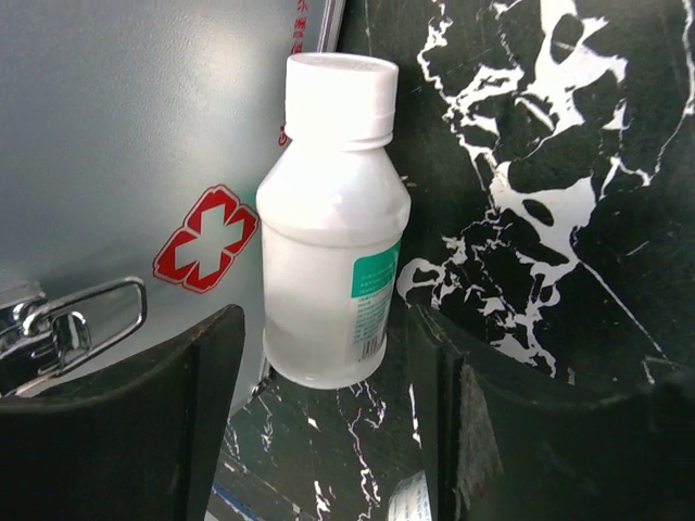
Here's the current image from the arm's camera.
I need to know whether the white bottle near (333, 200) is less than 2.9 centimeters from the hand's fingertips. No
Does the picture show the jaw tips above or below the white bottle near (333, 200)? Below
